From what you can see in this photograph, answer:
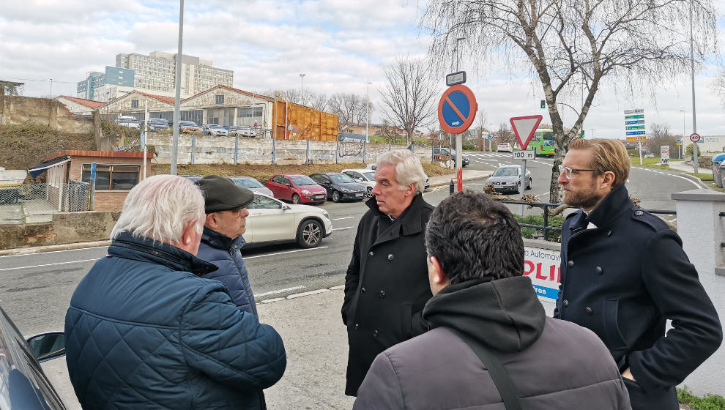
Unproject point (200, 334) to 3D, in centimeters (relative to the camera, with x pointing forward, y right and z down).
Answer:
(168, -58, 46)

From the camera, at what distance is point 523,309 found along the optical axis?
4.09ft

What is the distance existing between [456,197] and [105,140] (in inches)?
1330

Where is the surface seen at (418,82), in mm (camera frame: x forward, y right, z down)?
(43000, 5094, -11154)

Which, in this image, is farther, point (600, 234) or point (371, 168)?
point (371, 168)

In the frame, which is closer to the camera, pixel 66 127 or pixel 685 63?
pixel 685 63

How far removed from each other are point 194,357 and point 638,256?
6.23ft

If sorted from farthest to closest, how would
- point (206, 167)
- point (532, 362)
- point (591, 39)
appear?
point (206, 167) → point (591, 39) → point (532, 362)

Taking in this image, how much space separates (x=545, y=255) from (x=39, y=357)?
448 centimetres

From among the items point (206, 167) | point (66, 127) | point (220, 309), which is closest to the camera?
point (220, 309)

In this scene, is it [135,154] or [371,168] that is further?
[371,168]

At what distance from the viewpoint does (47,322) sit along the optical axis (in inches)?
253

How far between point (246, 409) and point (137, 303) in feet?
2.01

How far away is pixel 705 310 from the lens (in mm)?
1994

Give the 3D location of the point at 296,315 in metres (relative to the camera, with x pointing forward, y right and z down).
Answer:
(6.57, -0.92, 1.53)

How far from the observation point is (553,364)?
48.5 inches

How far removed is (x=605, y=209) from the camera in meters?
2.28

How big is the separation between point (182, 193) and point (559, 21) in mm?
10028

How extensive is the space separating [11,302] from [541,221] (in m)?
8.69

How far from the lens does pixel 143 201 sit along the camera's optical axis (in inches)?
77.0

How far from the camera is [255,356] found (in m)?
1.80

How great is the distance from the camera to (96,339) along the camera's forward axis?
1.73 metres

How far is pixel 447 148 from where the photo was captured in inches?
1938
